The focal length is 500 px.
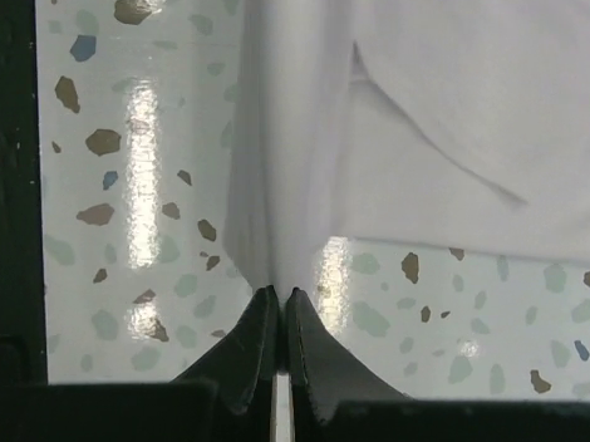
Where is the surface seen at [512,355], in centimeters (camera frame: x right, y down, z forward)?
(13.8, 8.6, 31.1)

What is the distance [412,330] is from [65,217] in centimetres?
21.4

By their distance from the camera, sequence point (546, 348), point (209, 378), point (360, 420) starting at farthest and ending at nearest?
point (546, 348) > point (209, 378) > point (360, 420)

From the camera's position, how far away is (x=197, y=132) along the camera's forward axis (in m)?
0.274

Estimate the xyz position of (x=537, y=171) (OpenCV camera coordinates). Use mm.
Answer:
(143, -29, 293)

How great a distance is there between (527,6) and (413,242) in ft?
0.476

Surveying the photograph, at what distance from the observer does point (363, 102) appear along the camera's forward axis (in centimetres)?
27.9

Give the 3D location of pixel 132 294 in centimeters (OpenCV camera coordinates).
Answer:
(-9.5, 4.3, 28.5)

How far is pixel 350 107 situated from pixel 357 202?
54 mm

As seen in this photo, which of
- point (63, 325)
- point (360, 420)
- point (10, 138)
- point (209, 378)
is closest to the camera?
point (360, 420)

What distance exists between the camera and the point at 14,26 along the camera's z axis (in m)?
0.256

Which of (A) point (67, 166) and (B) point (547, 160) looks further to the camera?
(B) point (547, 160)

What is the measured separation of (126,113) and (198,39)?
0.056 metres

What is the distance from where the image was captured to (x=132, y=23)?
0.862 feet

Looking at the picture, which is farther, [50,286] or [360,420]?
[50,286]

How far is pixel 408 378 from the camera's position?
12.10 inches

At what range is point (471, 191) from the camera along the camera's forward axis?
11.50 inches

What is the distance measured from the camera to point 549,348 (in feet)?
1.024

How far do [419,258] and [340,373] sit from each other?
223 millimetres

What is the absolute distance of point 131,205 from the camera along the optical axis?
0.277 m

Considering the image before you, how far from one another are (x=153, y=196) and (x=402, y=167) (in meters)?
0.142

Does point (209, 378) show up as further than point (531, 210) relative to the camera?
No

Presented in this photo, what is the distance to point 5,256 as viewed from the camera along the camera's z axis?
27.2 cm
